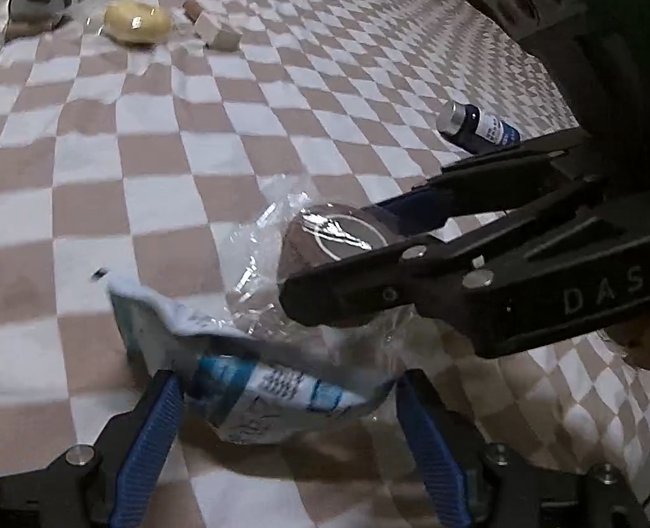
Locate the checkered cloth and estimate the distance from the camera (inches).
Answer:
(x=98, y=235), 6.4 in
Which of these two is further from the camera: the small blue bottle, the point at (x=158, y=160)?
Answer:
small blue bottle
If I'm looking through this camera, how far away is the yellow soap bar (inches)? Number only.
Answer:
9.7
